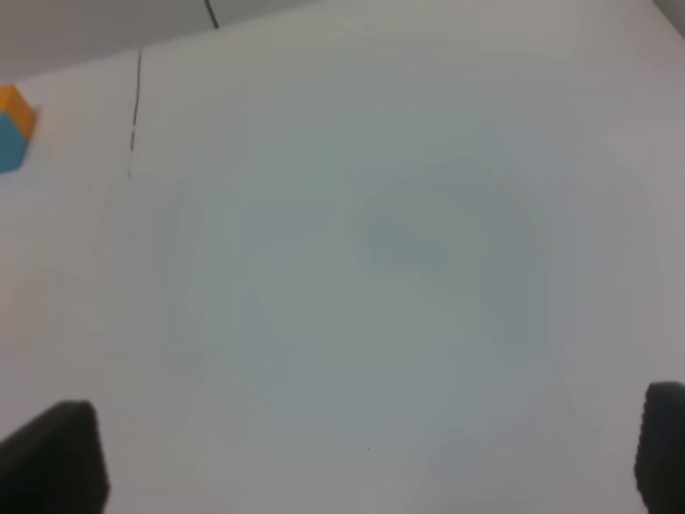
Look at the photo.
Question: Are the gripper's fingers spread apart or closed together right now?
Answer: The gripper is open, with its dark fingers far apart at the two lower corners.

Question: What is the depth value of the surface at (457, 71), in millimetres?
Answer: About 589 millimetres.

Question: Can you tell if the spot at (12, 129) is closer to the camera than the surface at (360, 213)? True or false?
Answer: False.

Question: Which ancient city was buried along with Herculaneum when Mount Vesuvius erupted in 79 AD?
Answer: Pompeii

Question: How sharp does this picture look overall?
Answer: It looks rather soft and slightly blurry, especially around the dark gripper fingers.

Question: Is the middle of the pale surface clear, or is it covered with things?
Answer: The middle of the surface is clear, with nothing sitting on it.

